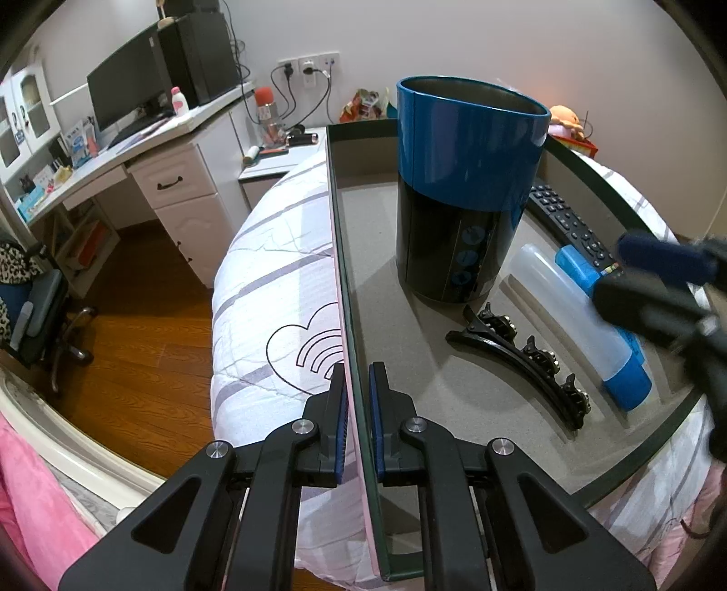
Give the 3D distance separating the point at (592, 267) and the point at (372, 305).
a) 15.8 cm
b) 9.9 cm
Answer: a
Nearer to camera: the point at (176, 116), or the point at (277, 451)?
a) the point at (277, 451)
b) the point at (176, 116)
Answer: a
Is the point at (372, 305) further back in the scene than the point at (564, 168)?
a) No
b) Yes
Answer: a
In this picture, how far from the camera is the point at (592, 267)?
a) 14.3 cm
b) 20.7 cm
Answer: a
Depth of the point at (417, 402) from the viewer?
a) 26.4 cm
b) 12.6 cm
Answer: b
how far away is the point at (571, 198) from the camera in this shot
a) 32.1 cm
b) 51.1 cm
c) 20.1 cm
Answer: c
